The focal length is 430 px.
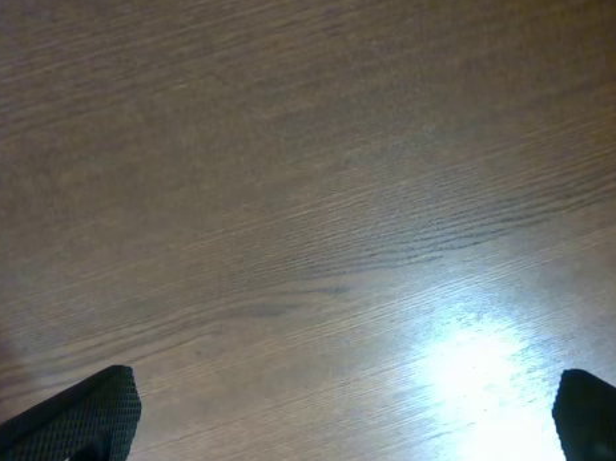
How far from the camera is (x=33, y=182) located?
0.970 ft

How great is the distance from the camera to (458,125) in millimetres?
305

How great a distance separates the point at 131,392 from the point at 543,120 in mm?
323

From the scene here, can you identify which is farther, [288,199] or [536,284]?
[536,284]

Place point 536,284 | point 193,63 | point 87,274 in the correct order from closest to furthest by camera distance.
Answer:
point 193,63 < point 87,274 < point 536,284

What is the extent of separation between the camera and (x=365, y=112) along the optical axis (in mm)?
299

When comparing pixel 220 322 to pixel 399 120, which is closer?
pixel 399 120

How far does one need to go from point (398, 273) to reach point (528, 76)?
6.83 inches

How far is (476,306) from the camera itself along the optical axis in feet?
1.103

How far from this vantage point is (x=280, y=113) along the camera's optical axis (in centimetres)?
29.6

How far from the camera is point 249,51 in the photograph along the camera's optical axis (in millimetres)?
287

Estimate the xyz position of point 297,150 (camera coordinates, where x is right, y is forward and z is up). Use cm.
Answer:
(-0.6, 30.2, 5.5)

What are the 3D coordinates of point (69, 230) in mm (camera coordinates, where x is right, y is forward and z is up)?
(-159, 303, 0)

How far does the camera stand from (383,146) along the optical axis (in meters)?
0.305

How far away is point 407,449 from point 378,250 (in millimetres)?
181

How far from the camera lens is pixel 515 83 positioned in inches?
11.85

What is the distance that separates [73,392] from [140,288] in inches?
9.64

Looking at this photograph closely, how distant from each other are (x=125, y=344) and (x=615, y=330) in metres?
0.399

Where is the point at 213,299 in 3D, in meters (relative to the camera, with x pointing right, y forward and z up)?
(-0.067, 0.320, -0.050)

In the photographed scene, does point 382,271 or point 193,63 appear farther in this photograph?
point 382,271

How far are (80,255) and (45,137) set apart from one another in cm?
8.0

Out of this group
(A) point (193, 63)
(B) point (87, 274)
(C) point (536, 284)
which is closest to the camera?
(A) point (193, 63)

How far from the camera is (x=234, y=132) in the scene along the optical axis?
0.297 meters
